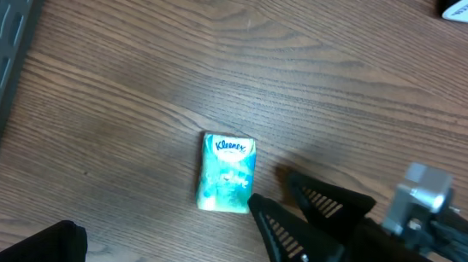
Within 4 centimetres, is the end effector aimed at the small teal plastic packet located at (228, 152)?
Nope.
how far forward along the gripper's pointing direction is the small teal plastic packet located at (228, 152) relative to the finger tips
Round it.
17 centimetres.
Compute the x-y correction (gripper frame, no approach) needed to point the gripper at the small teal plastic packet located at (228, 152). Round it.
Right: 1 centimetre / down: 6 centimetres.
